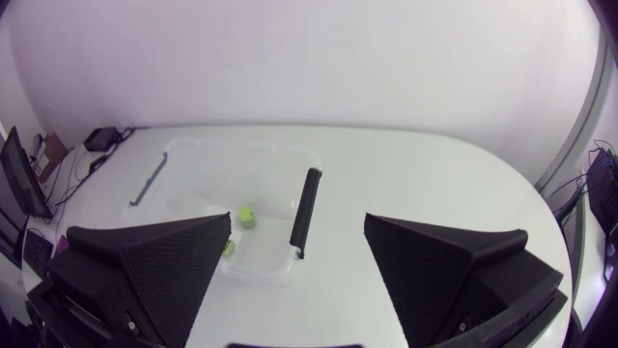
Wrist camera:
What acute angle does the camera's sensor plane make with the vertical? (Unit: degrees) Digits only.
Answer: 49
